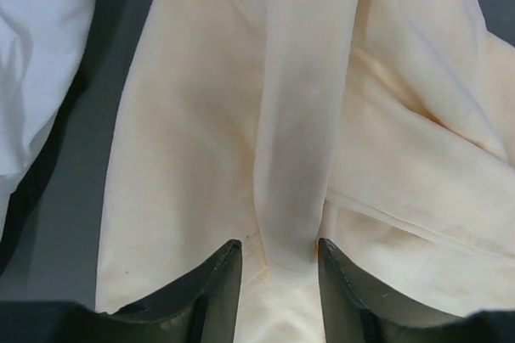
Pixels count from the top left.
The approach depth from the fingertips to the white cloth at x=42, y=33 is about two inches.
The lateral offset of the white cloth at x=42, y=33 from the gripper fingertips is four inches to the left.
